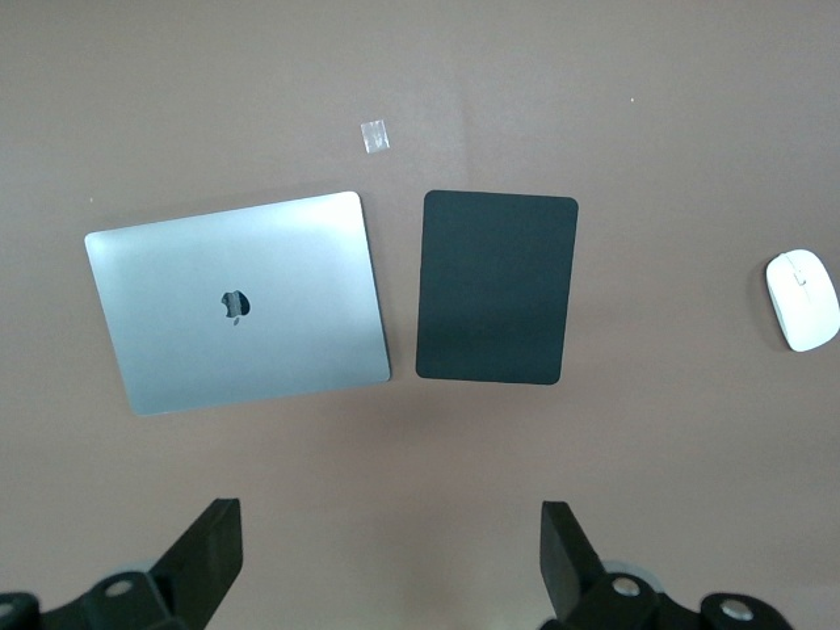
**Question:** What length does the grey laptop have? A rough figure will do. Write numbers in words.
**Answer:** Thirty centimetres.

**Question:** distance from camera to the grey laptop? A rough figure will do. Write numbers in words.
**Answer:** Fifty-five centimetres.

**Question:** The grey laptop less wide than 9.2 centimetres? Write 1 for yes and 0 for no.
**Answer:** 0

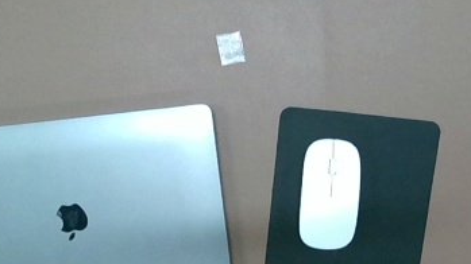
**Question:** What length does the mouse have? A rough figure will do. Write numbers in words.
**Answer:** Eleven centimetres.

**Question:** distance from camera to the mouse? A rough figure will do. Write numbers in words.
**Answer:** Fifty-three centimetres.

**Question:** The mouse less wide than 10 centimetres? Write 1 for yes and 0 for no.
**Answer:** 1

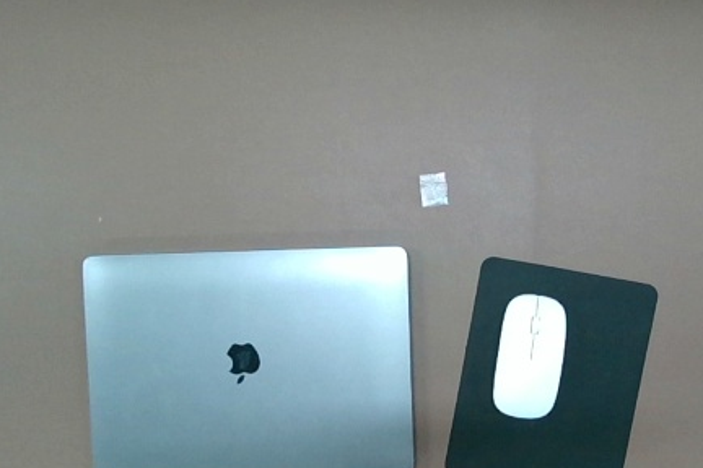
**Question:** distance from camera to the mouse? A rough figure will do. Write numbers in words.
**Answer:** Fifty-eight centimetres.

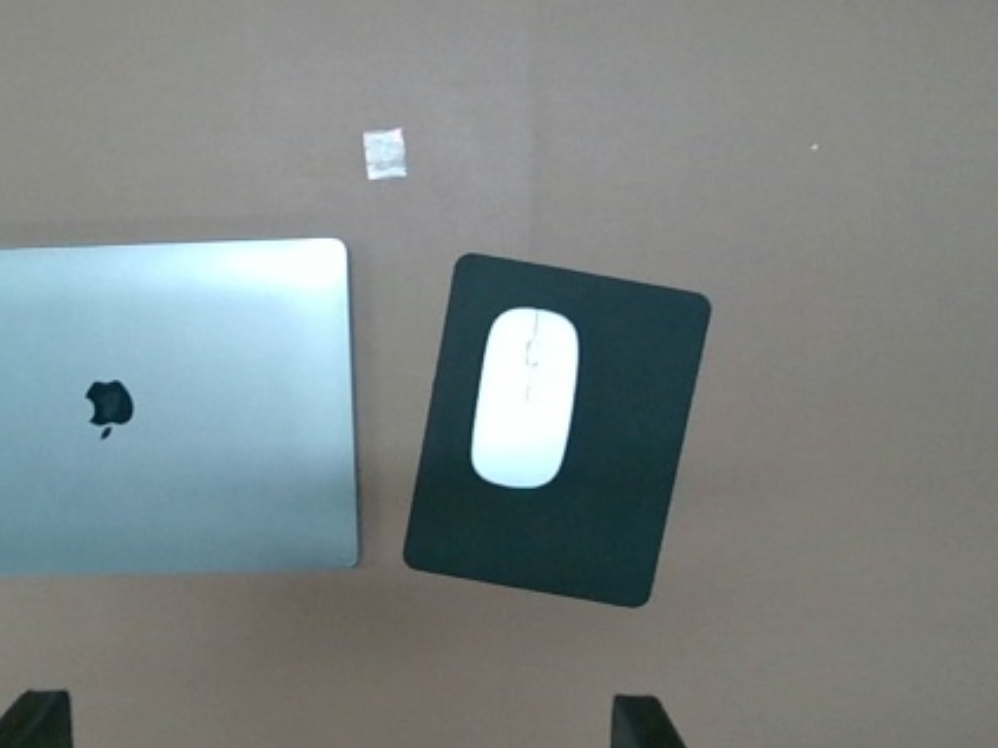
**Question:** distance from camera to the mouse? A rough figure will do. Write numbers in words.
**Answer:** Fifty-eight centimetres.

